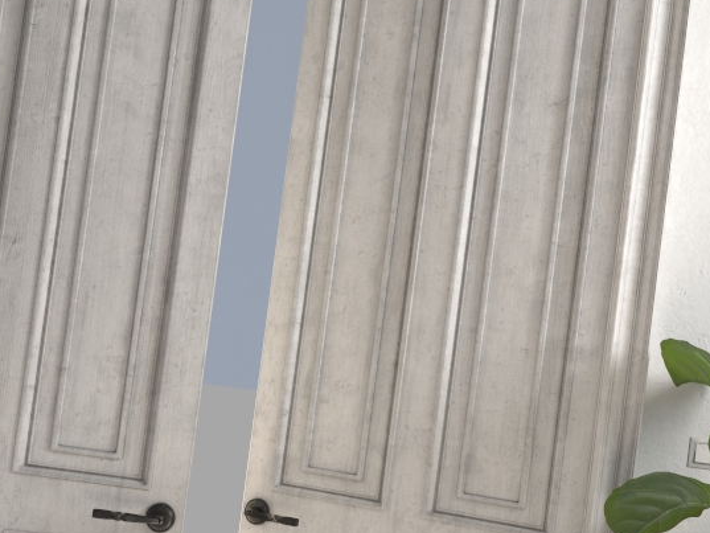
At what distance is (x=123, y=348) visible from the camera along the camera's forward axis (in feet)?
10.5

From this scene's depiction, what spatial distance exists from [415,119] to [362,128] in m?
0.17

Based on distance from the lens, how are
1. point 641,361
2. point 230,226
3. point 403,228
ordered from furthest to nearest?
point 230,226 > point 403,228 > point 641,361

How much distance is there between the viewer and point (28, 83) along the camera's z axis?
3.24 meters

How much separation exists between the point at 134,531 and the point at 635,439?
53.9 inches

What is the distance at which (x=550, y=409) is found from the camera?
3.23m

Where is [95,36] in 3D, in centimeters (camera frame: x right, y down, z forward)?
(-72, -64, 327)

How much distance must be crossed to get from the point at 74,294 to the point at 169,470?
1.80 ft

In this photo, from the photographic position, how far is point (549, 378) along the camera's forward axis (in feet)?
10.6

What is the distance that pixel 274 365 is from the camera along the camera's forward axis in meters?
3.55

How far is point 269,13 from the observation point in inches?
1682

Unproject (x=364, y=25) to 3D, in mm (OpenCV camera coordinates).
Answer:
(27, -728, 3601)

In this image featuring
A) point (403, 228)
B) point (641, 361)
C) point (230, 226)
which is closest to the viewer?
point (641, 361)

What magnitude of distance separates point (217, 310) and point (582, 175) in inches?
1649

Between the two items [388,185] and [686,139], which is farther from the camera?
[388,185]

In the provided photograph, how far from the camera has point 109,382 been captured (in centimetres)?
319

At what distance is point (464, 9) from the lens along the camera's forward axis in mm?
3460

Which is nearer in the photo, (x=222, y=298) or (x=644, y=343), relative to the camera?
(x=644, y=343)

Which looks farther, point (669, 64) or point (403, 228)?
point (403, 228)

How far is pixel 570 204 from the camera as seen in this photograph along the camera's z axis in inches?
129

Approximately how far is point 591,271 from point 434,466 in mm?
704

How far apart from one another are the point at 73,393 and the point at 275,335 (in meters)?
0.66

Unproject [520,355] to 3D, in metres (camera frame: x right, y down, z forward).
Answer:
(0.46, 0.25, 3.28)
